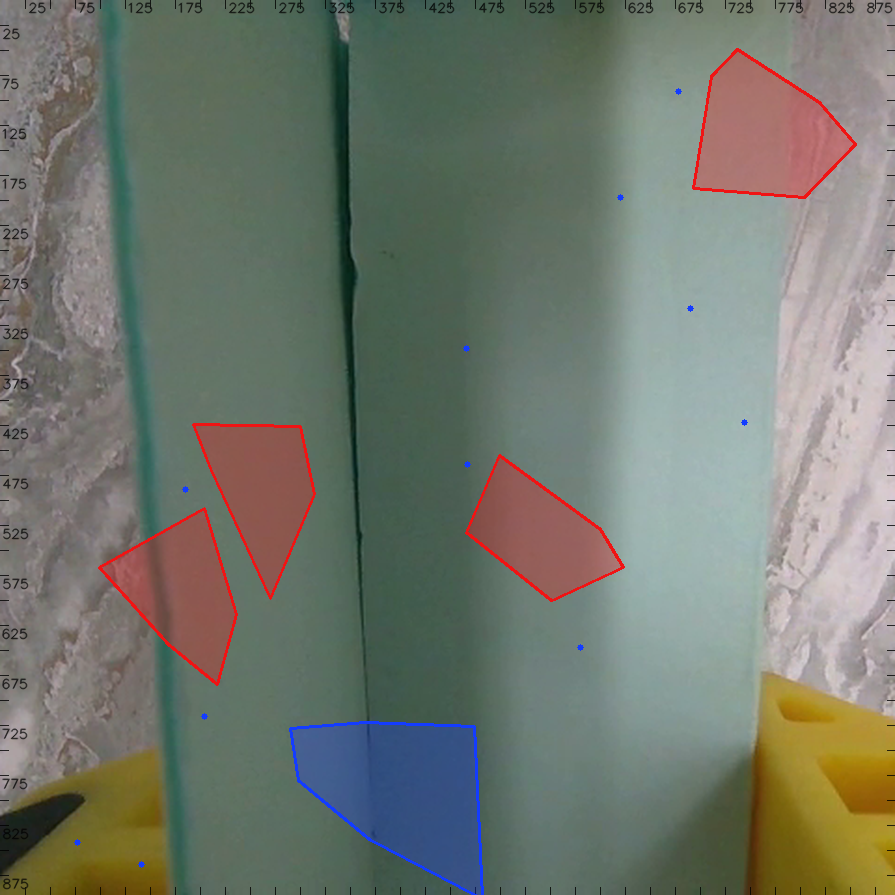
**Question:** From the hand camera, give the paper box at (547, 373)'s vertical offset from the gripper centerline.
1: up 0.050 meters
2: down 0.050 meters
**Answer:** 1: up 0.050 meters

